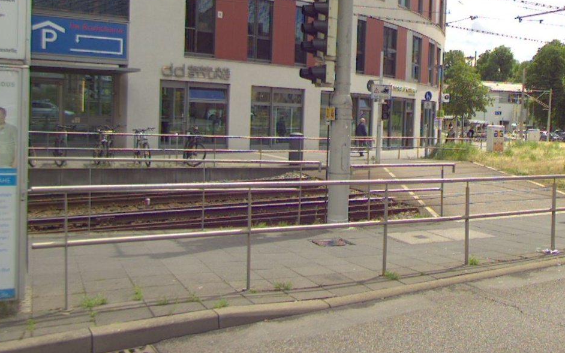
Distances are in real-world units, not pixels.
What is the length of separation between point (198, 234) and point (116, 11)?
16.8m

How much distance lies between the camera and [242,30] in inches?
994

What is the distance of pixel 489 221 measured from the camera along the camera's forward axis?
9267 mm

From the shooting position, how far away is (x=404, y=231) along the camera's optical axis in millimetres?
8442

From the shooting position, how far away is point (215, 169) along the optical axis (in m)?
17.9

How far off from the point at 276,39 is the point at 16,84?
74.1 ft

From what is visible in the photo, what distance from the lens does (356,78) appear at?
30.2 meters

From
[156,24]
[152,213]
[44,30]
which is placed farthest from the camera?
[156,24]

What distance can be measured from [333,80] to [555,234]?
3883 millimetres

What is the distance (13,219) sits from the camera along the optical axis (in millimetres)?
4549

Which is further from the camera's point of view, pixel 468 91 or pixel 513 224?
pixel 468 91

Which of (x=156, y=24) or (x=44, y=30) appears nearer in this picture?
(x=44, y=30)

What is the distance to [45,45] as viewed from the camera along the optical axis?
21.8 metres

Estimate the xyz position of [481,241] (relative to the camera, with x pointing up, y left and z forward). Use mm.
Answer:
(-827, -2640, 7673)

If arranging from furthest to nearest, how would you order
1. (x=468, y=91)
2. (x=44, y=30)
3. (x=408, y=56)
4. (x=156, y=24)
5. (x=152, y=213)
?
1. (x=468, y=91)
2. (x=408, y=56)
3. (x=156, y=24)
4. (x=44, y=30)
5. (x=152, y=213)

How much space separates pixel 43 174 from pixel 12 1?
12386mm

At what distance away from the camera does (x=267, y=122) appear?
26.7 meters

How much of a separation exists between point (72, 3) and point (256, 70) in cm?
768

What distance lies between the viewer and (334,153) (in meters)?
9.00

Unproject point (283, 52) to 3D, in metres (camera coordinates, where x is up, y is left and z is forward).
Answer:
(5.42, -0.08, 26.66)

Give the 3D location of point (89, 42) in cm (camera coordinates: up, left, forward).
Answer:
(479, 711, 2244)

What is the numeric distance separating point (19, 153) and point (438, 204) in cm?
829

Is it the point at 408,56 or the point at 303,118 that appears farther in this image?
the point at 408,56
